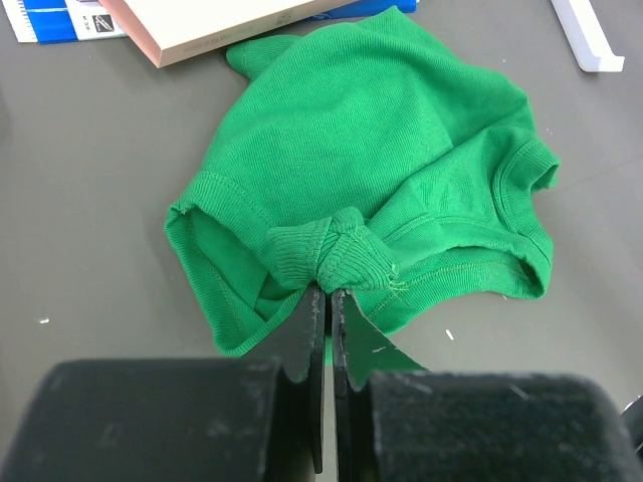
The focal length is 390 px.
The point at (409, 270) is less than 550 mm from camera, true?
yes
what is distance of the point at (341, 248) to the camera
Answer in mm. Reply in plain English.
Judging by eye, the point at (341, 248) is 139 mm from the camera.
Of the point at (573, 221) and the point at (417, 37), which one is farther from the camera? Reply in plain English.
Of the point at (417, 37) and the point at (573, 221), the more remote from the camera is the point at (573, 221).
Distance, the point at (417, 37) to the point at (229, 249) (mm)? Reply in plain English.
The point at (417, 37) and the point at (229, 249) sit about 192 mm from each other.
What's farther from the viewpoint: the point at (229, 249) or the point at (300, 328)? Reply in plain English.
Of the point at (229, 249) and the point at (300, 328), the more distant from the viewpoint is the point at (229, 249).
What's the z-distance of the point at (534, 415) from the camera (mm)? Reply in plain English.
The estimated depth of the point at (534, 415) from the camera is 31 mm.
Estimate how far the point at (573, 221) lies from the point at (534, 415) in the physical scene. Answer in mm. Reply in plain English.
A straight line from the point at (534, 415) to the point at (573, 221) would be 390 mm long.
